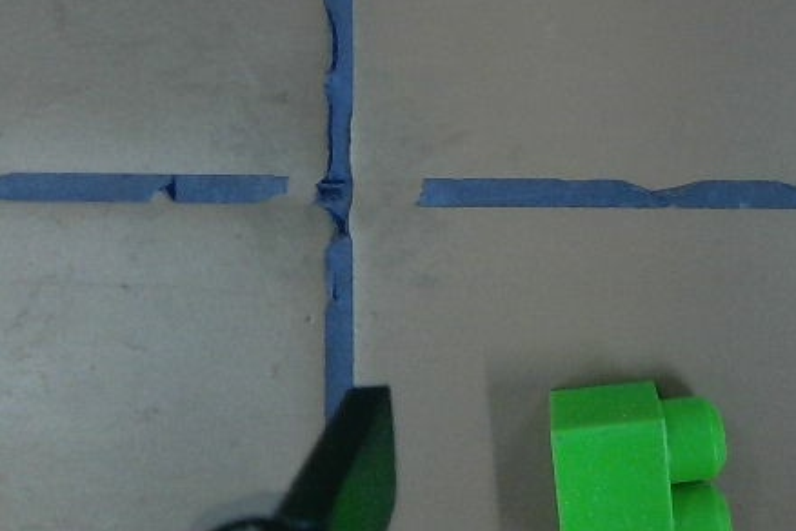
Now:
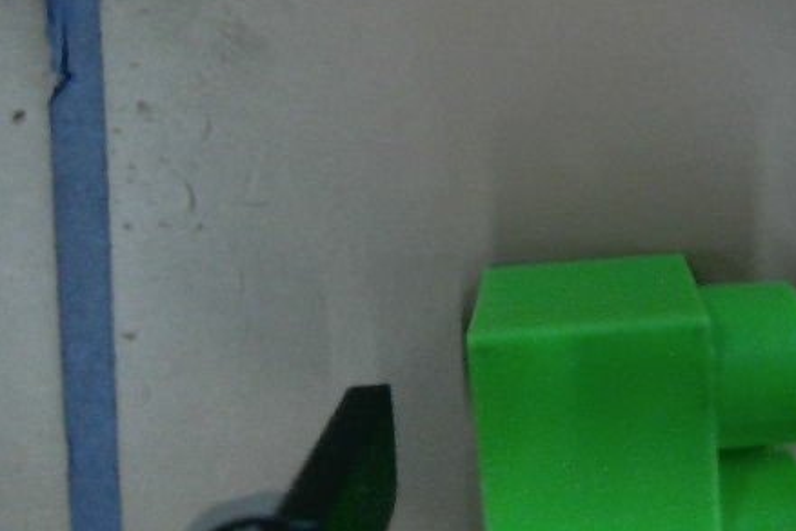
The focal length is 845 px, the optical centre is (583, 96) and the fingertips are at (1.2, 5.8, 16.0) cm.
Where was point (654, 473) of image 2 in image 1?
[640, 497]
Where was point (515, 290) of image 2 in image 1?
[567, 405]
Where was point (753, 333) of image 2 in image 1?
[687, 424]
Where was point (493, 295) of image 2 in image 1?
[557, 408]
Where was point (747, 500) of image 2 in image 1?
[688, 509]
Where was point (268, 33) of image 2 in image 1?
[438, 275]
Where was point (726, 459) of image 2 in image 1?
[676, 488]
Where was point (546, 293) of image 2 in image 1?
[583, 406]
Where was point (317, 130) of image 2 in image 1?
[463, 322]
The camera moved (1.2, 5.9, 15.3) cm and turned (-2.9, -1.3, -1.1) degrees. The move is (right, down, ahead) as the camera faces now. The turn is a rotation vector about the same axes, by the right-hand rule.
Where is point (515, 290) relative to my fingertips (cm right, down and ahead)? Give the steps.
Match in image 1: (567, 405)
Lens distortion: small
Corrected for the turn = (567, 405) rotated by (2.9, 1.3, 1.1) degrees = (581, 357)
Disparity in y = 357 - 290 = 67 px
Pixels from centre = 357 - 96 = 261 px
Depth = (focal length * move down - pixels from centre * move ahead) / disparity = (845 * 5.9 - 261 * 15.3) / 67 = (4985.5 - 3993.3) / 67 = 992.2 / 67 = 14.8 cm
Right of the camera = (x - centre x) * depth / focal length = (515 - 583) * 14.8 / 845 = -1.2 cm
Down from the camera = (y - centre y) * depth / focal length = (290 - 96) * 14.8 / 845 = 3.4 cm
Offset = (right, down, depth) - fingertips = (-1.2, 3.4, 14.8) - (1.2, 5.8, 16.0) = (-2.4, -2.4, -1.2) cm
Between the fingers? no
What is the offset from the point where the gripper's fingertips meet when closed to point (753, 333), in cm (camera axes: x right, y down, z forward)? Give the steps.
Match in image 1: (687, 424)
Lens distortion: small
Corrected for the turn = (687, 424) rotated by (2.9, 1.3, 1.1) degrees = (699, 379)
Disparity in x = 699 - 753 = -54 px
Pixels from centre = 699 - 583 = 116 px
Depth = (focal length * move right - pixels from centre * move ahead) / disparity = (845 * 1.2 - 116 * 15.3) / (-54) = (1014 - 1774.8) / (-54) = -760.8 / (-54) = 14.1 cm
Right of the camera = (x - centre x) * depth / focal length = (753 - 583) * 14.1 / 845 = 2.8 cm
Down from the camera = (y - centre y) * depth / focal length = (333 - 96) * 14.1 / 845 = 4.0 cm
Offset = (right, down, depth) - fingertips = (2.8, 4.0, 14.1) - (1.2, 5.8, 16.0) = (1.6, -1.8, -1.9) cm
Between the fingers? no
